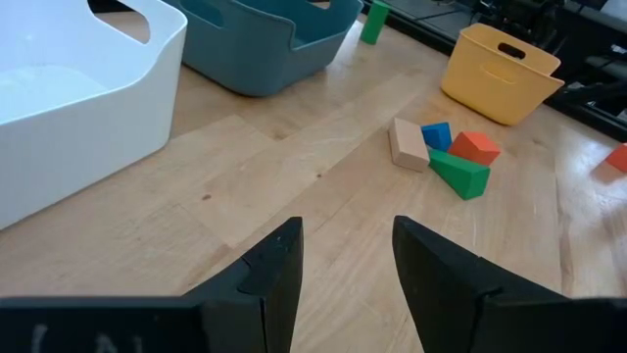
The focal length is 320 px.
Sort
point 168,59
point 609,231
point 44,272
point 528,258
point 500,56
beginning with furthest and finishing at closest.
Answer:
point 500,56 → point 609,231 → point 528,258 → point 168,59 → point 44,272

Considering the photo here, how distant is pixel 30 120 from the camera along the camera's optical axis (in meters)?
0.12

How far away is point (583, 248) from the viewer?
0.27 meters

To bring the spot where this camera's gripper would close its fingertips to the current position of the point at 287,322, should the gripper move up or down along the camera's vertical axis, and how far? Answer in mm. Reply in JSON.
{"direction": "down", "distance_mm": 17}

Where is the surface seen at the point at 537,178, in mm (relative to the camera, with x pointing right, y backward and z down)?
(241, -343, -1)

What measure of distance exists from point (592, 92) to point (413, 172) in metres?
0.51

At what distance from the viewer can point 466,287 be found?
0.203 ft

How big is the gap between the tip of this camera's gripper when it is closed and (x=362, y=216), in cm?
11.0

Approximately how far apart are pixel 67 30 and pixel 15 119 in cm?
14.2

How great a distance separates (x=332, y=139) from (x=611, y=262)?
0.26 meters

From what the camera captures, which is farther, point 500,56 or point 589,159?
point 589,159

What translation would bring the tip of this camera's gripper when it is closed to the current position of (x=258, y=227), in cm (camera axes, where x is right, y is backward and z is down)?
(-4.4, -7.4, 0.9)

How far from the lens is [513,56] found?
521 mm

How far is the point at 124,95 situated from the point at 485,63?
0.40 metres

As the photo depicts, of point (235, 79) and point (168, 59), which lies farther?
point (235, 79)

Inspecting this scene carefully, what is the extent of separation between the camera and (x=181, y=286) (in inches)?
5.76

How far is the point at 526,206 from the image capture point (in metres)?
0.29

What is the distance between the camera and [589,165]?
1.372ft

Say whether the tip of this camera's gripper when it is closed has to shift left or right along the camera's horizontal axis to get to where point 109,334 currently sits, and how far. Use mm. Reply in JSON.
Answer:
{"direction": "left", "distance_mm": 34}

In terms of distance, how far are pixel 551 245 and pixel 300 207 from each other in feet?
0.70

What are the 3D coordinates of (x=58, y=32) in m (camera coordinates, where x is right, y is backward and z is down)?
(-0.181, -0.221, -0.103)

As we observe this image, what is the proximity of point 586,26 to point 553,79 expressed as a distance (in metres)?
0.59

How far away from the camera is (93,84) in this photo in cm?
23.1

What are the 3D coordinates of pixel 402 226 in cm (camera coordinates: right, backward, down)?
(2.6, -9.6, 1.4)

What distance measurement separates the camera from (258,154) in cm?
23.2

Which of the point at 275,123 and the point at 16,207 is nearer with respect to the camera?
the point at 16,207

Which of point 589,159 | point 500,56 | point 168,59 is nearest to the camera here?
point 168,59
